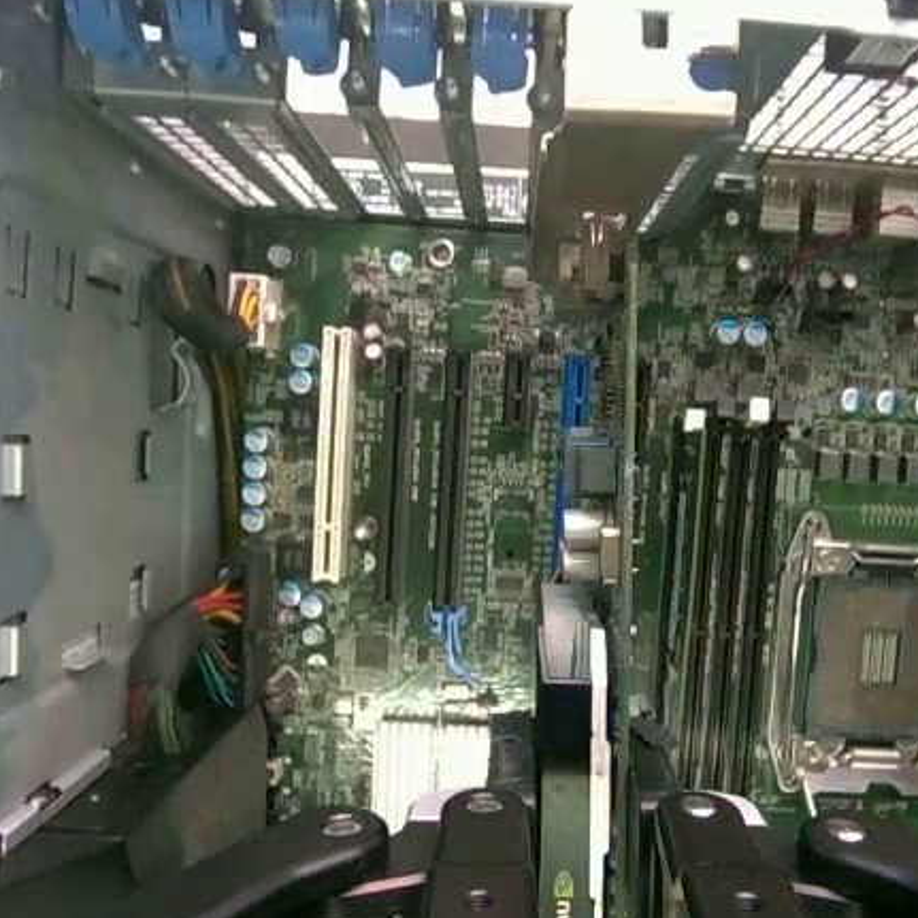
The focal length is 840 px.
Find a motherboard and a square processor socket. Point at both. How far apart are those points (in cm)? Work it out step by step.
Motherboard: at (497, 493), depth ≈ 29.6 cm
Square processor socket: at (876, 650), depth ≈ 30.2 cm
Difference in the image plane ≈ 14.8 cm
Depth difference = 30.2 - 29.6 = 0.6 cm
Total distance = √(difference in the image plane² + depth difference²) = √(14.8² + 0.6²) = 14.8 cm
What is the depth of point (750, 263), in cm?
28.2
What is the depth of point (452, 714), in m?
0.300
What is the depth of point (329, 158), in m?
0.223
